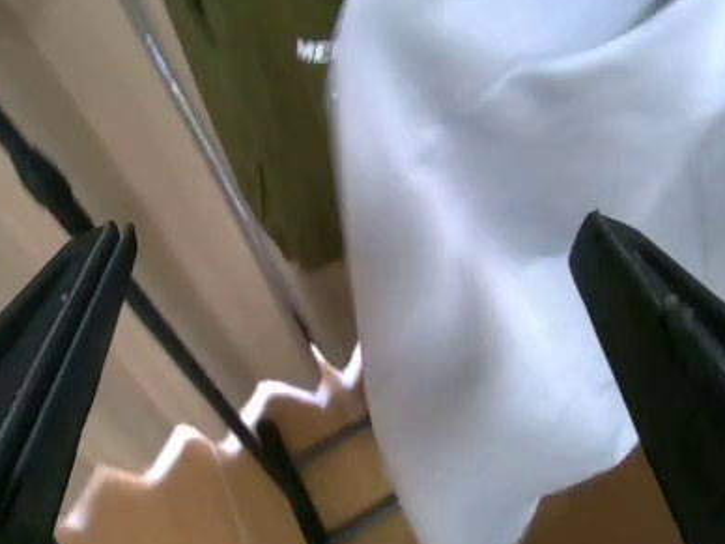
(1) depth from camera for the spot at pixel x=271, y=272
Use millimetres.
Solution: ~942 millimetres
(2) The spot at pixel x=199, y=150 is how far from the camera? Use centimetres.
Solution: ~74 centimetres
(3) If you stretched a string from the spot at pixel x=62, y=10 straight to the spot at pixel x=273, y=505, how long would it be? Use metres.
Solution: ~0.89 metres
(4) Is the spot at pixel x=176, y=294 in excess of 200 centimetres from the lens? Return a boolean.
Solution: false
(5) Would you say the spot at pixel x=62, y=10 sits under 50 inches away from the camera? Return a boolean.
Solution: true
